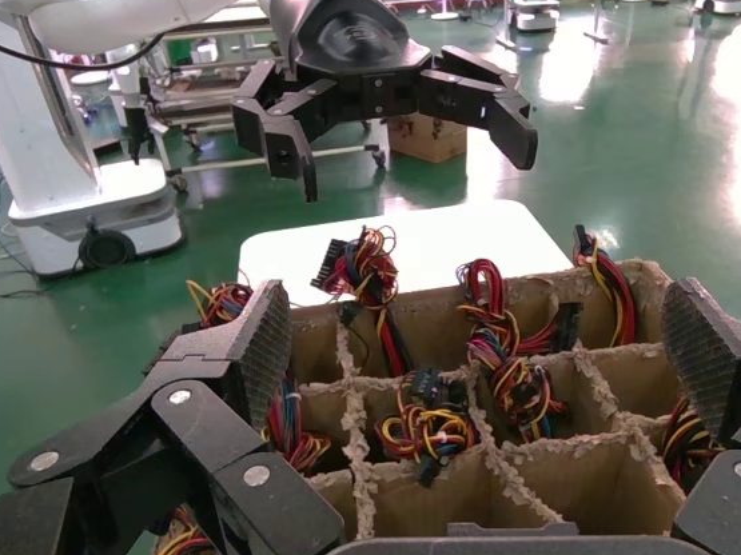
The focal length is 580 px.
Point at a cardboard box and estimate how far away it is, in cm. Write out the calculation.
Location: (425, 138)
Endpoints: (389, 130), (466, 147)
Apparent size = sqrt((466 - 389)^2 + (147 - 130)^2) = 79 px
True size: about 44.2 cm
Distance from the camera = focal length * true size / apparent size = 580 * 44.2 / 79 = 324.5 cm
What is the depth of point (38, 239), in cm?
224.5
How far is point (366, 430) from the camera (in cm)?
43.3
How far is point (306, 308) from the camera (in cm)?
49.3
